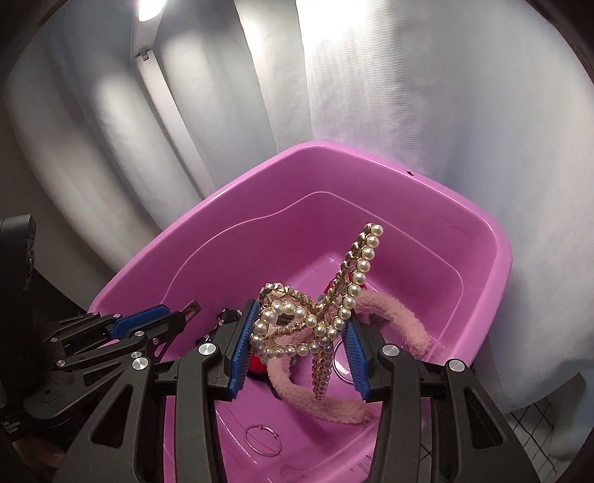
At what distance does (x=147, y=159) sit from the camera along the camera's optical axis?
265mm

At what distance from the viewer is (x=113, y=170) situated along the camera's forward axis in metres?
0.288

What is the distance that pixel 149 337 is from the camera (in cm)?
11.5

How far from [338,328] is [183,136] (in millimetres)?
349

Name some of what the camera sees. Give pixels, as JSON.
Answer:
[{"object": "fuzzy pink headband", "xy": [319, 399]}]

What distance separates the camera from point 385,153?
7.45 inches

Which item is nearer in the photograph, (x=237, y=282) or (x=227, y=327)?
(x=227, y=327)

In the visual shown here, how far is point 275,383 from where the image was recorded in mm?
177

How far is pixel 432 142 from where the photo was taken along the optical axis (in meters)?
0.152

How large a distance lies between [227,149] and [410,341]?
375 mm

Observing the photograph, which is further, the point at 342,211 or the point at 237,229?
the point at 342,211

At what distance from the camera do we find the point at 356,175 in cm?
22.5

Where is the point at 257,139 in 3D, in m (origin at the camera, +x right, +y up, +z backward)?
(-0.074, 0.205, -0.371)

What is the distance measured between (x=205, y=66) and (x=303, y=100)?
0.158 metres

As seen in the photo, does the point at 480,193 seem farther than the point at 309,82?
No

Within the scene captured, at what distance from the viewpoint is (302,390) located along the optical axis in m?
0.161

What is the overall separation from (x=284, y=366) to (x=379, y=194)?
19.0cm

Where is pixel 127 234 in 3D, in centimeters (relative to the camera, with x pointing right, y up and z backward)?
(-33.3, 3.6, -35.2)
